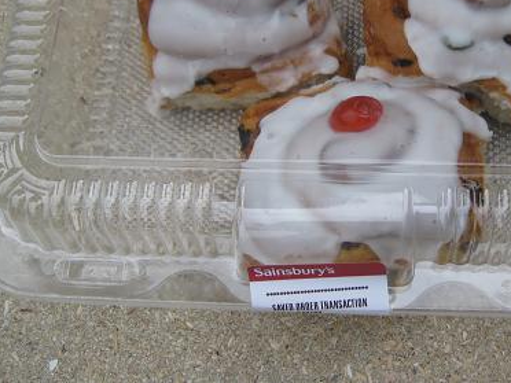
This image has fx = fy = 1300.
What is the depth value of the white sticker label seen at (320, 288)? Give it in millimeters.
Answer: 419 mm.
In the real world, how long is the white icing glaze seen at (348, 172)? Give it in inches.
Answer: 3.3 in.
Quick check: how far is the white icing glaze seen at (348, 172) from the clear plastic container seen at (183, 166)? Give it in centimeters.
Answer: 5.3 cm.
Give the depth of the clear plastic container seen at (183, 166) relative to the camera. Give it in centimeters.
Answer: 41.7 cm.
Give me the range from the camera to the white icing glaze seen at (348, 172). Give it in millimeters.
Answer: 416 mm.
